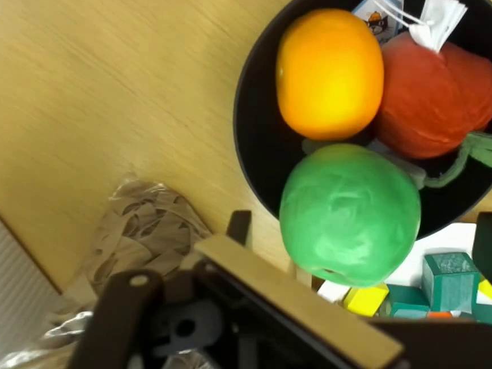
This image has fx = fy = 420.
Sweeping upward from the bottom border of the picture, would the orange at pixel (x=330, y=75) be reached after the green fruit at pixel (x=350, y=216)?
Yes
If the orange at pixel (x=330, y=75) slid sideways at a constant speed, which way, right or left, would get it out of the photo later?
Left
